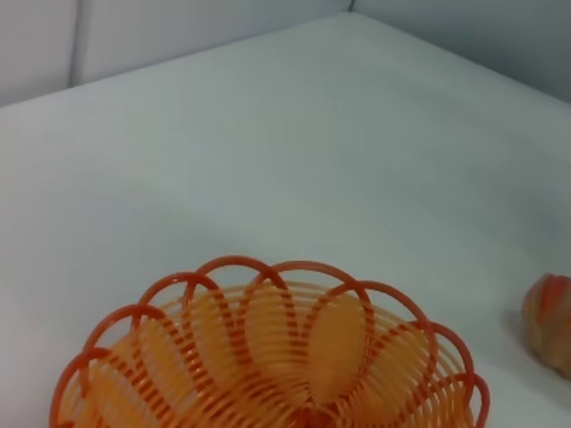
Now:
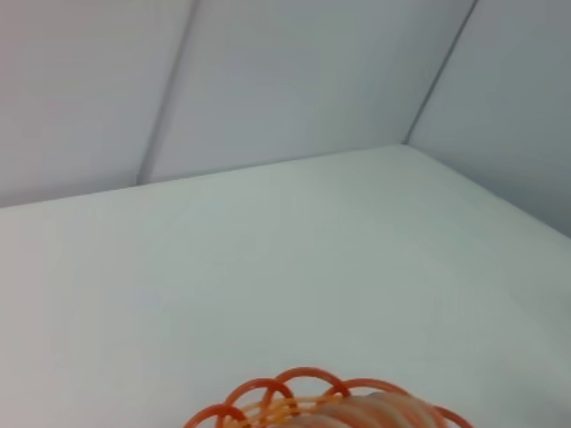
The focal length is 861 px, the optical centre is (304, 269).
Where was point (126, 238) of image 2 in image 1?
[60, 142]
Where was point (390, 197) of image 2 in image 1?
[337, 67]
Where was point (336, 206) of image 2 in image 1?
[280, 83]
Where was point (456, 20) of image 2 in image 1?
out of view
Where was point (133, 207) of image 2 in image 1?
[65, 109]
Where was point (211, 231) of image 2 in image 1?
[149, 124]
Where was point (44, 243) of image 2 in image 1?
out of view
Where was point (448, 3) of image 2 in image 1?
out of view
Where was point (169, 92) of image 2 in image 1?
out of view
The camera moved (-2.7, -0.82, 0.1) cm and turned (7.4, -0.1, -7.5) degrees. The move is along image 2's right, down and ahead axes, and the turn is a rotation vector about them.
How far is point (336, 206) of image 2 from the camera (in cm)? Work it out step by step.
Same point in image 1: (280, 83)
Lens distortion: small
Without the rotation = (280, 83) rotated by (-7.4, 0.1, 7.5) degrees = (299, 195)
Shift in x = 299 - 336 = -37 px
Pixels from centre = 299 - 304 = -5 px
Depth = (focal length * move right - pixels from centre * move ahead) / shift = (861 * (-2.7) - (-5) * 0.1) / (-37) = (-2324.7 - (-0.5)) / (-37) = -2324.2 / (-37) = 62.8 cm
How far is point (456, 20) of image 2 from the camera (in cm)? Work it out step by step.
Same point in image 1: out of view, so can't triangulate
Estimated depth: about 78.6 cm
